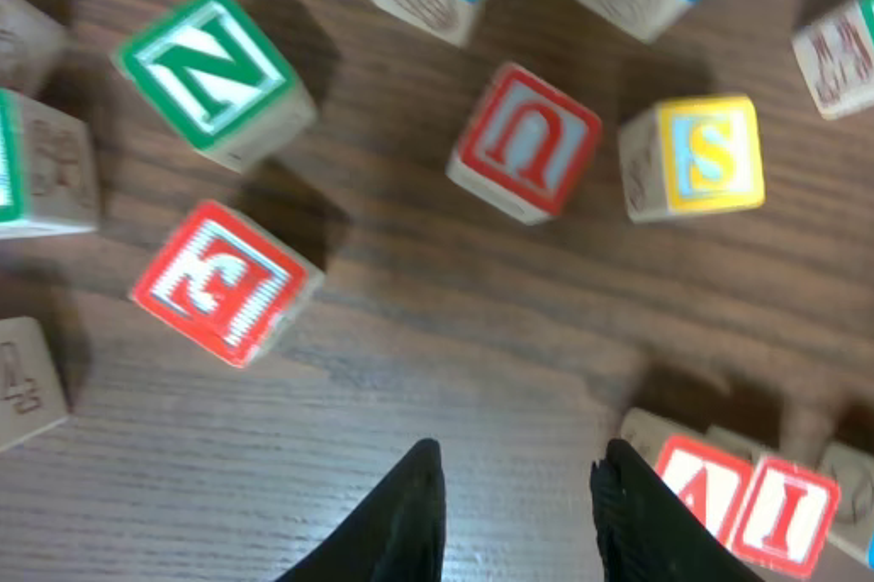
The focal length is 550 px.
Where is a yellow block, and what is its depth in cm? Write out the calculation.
Position in the image: (713, 180)
Edges: (705, 98), (717, 211)
Apparent size = sqrt((717 - 705)^2 + (211 - 98)^2) = 114 px
True size ≈ 3.1 cm
Distance from the camera = focal length * true size / apparent size = 550 * 3.1 / 114 = 15.0 cm
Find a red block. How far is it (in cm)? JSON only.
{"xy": [778, 540], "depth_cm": 16.0}
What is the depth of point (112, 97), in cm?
15.0
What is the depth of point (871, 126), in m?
0.197
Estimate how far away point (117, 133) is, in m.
0.151
